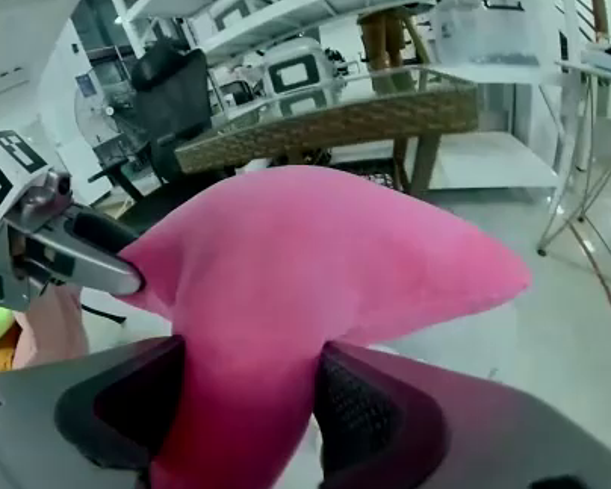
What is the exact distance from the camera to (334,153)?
143.7 cm

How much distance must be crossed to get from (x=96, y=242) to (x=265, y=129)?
33.0 cm

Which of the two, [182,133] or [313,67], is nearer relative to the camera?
[182,133]

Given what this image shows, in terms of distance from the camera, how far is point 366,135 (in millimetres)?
343

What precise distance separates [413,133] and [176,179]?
3.681 feet

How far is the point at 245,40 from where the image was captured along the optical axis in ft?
2.935

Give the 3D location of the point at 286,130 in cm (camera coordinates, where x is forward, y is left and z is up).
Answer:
(37.4, 2.7, 19.8)

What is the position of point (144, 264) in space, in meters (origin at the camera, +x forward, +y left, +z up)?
(0.148, 0.123, -0.017)

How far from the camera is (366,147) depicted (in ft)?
4.630

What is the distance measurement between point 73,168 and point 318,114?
153.90 inches

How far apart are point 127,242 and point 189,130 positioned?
1.877 feet

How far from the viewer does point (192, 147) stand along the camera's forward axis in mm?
448

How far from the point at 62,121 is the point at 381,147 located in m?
4.371

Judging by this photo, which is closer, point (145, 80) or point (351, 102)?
point (351, 102)

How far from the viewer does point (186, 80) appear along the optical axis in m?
0.801

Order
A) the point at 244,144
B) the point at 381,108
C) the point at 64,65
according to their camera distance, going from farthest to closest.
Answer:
the point at 64,65, the point at 244,144, the point at 381,108

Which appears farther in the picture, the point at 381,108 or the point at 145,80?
the point at 145,80

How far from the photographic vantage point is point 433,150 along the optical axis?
34.5 centimetres

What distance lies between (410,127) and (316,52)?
88.4cm

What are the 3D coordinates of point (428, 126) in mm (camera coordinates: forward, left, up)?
(305, -187, 167)

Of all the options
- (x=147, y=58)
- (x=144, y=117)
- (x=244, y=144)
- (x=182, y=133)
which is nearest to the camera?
(x=244, y=144)

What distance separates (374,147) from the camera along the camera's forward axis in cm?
138.1

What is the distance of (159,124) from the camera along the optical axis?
92.8 centimetres
